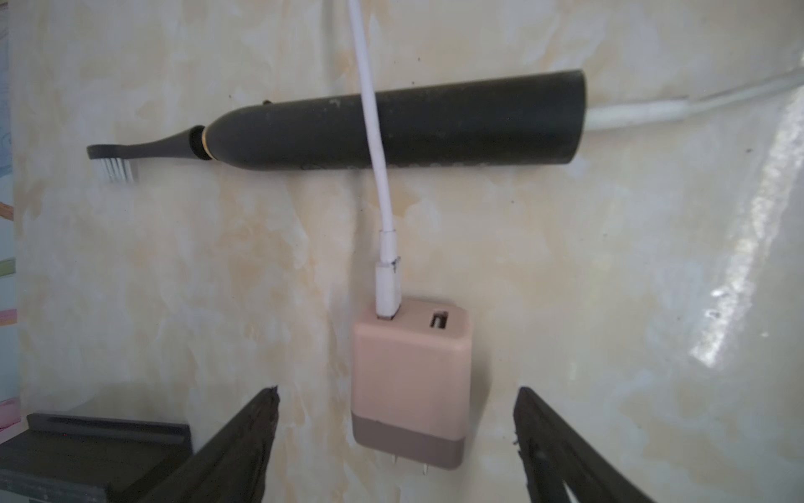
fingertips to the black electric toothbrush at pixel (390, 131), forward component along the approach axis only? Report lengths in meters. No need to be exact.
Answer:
About 0.03m.
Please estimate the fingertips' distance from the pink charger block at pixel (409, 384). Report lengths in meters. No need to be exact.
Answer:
About 0.01m.
